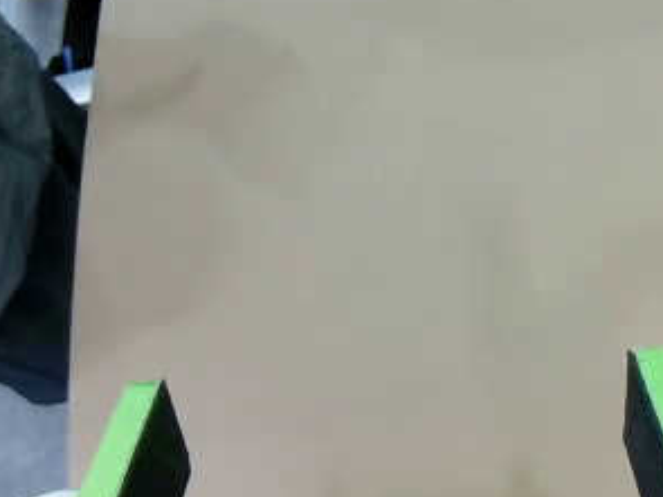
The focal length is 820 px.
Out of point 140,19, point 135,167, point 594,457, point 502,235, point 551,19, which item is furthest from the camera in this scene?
point 140,19

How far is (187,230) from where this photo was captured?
0.548 metres

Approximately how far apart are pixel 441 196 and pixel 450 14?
135mm

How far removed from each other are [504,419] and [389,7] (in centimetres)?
29.3

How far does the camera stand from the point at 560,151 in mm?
502

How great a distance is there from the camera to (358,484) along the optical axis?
0.475 meters

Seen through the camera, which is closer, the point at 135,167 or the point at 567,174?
the point at 567,174

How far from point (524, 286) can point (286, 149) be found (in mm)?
184

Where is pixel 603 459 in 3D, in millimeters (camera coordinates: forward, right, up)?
(444, 154, -125)

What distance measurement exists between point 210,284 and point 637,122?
0.973 ft

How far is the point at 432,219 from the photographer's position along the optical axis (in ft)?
1.671

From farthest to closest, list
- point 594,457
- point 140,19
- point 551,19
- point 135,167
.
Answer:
point 140,19 > point 135,167 > point 551,19 > point 594,457

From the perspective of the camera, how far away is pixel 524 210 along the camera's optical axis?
1.630ft

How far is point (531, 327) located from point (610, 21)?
0.217 meters

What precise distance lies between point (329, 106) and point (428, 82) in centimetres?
6.9

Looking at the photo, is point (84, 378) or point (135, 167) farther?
point (135, 167)

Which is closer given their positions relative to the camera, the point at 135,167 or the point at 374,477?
the point at 374,477

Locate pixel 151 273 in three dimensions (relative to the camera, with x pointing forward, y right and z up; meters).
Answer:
(0.545, -0.122, -0.018)

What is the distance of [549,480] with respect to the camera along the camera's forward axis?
17.64 inches

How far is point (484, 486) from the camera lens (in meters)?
0.457

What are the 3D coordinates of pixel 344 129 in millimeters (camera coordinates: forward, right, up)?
(541, 9, 79)

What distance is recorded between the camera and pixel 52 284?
2.457ft

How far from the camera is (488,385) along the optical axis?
0.472 metres
